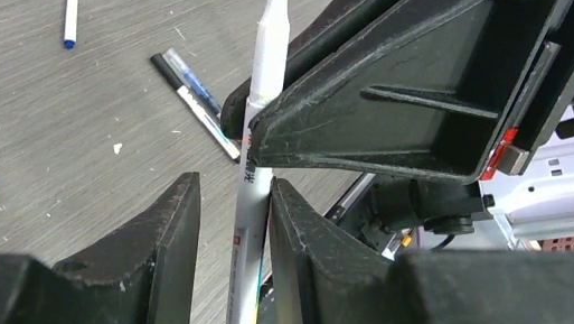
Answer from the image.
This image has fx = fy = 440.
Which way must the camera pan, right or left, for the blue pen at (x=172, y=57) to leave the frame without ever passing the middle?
Right
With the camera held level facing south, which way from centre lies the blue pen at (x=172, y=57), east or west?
East
